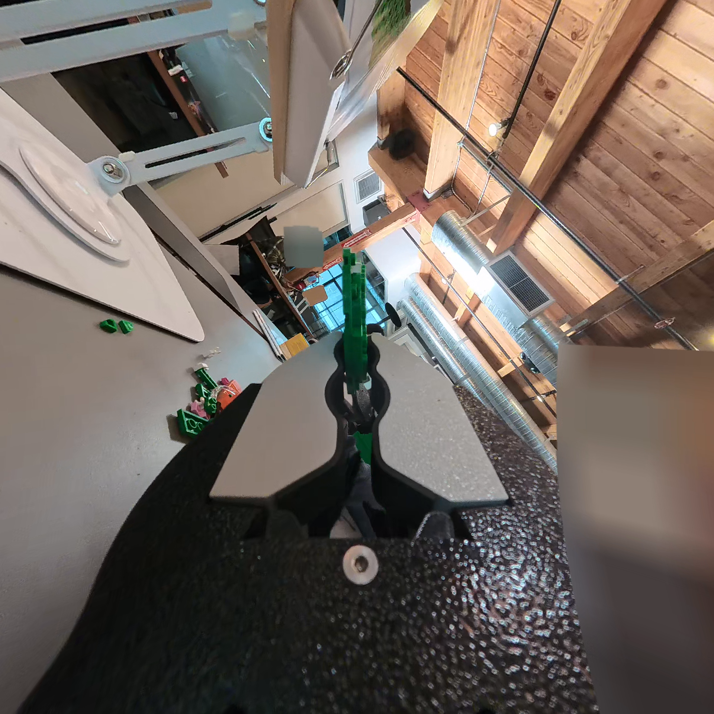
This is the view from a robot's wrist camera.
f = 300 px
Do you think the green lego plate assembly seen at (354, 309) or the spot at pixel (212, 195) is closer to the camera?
green lego plate assembly seen at (354, 309)

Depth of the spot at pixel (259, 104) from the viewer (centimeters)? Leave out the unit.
337.5

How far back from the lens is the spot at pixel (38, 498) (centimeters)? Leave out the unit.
9.0

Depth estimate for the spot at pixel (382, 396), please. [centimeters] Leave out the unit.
9.8

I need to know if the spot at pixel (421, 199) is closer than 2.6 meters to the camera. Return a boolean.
False

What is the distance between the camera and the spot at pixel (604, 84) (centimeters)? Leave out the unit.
201.7

